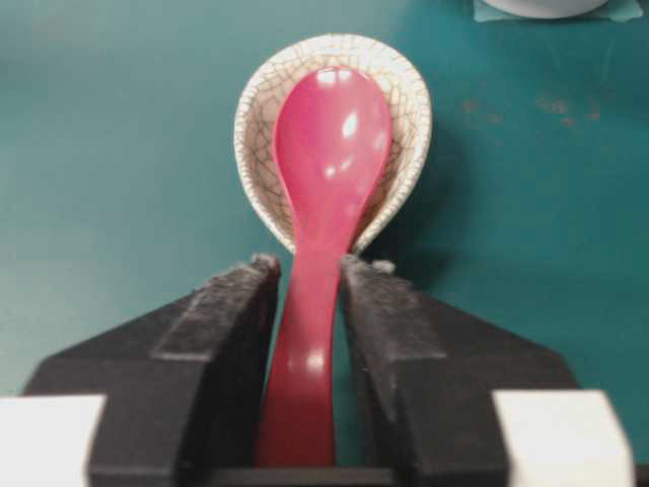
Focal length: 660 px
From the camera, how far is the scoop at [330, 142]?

About 203 mm from the camera.

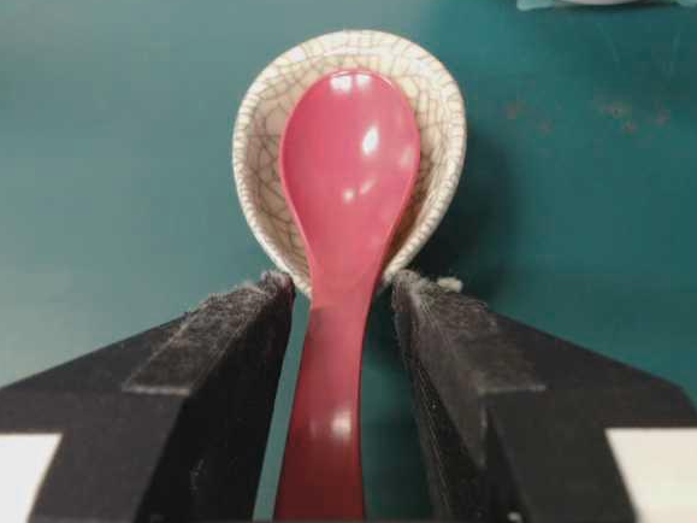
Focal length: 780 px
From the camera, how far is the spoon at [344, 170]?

About 202 mm from the camera.

